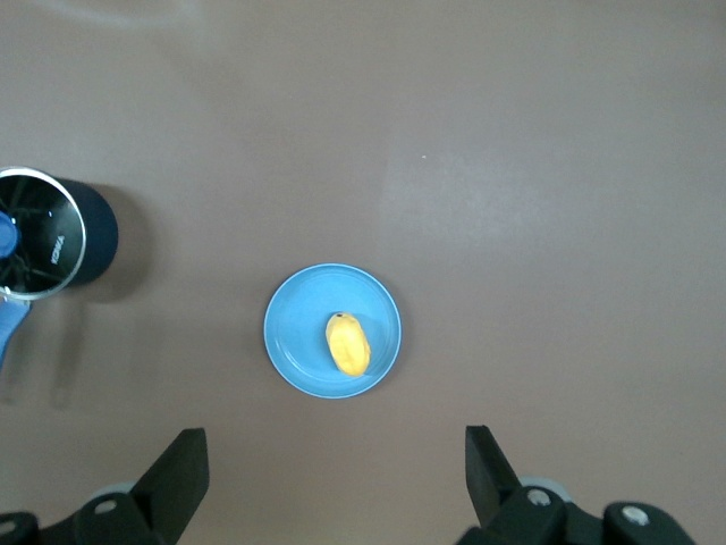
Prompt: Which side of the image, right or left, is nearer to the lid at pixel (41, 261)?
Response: left

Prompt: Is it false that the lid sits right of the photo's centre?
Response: yes

